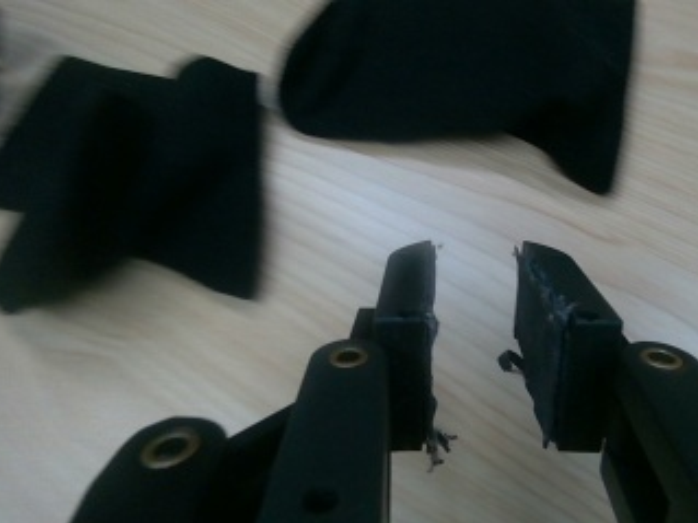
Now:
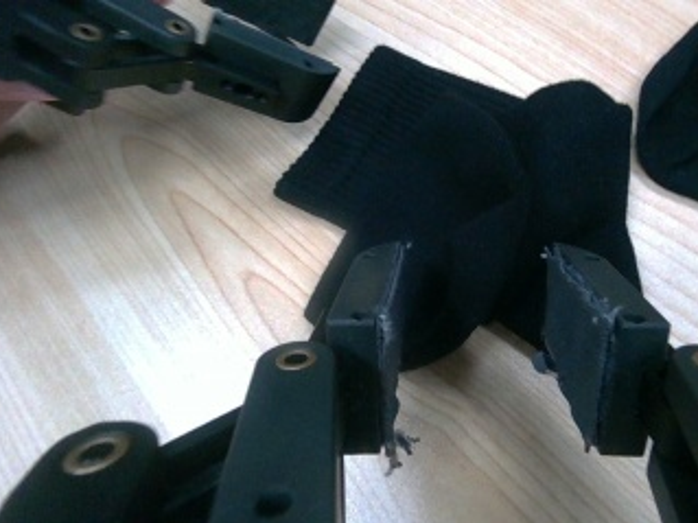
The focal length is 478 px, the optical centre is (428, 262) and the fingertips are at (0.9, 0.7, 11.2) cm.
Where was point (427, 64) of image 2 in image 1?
[114, 67]
